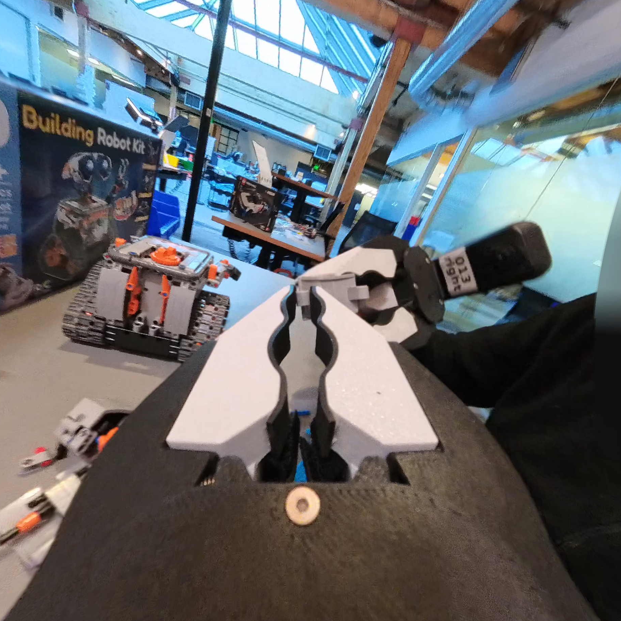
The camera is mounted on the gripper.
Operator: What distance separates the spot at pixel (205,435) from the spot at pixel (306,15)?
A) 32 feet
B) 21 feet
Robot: B)
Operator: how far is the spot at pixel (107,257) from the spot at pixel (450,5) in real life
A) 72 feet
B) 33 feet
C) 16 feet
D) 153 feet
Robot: C)
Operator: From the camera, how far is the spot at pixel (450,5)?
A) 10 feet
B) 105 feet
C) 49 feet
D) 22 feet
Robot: A)
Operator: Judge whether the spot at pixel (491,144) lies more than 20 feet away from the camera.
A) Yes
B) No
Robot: B)
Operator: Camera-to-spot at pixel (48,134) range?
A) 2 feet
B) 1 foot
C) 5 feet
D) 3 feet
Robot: B)
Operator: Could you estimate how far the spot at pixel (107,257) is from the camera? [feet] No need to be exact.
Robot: 1 foot
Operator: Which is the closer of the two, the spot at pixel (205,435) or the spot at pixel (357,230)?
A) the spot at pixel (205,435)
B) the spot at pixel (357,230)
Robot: A)
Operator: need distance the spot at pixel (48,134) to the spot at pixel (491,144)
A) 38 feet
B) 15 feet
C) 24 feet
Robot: B)
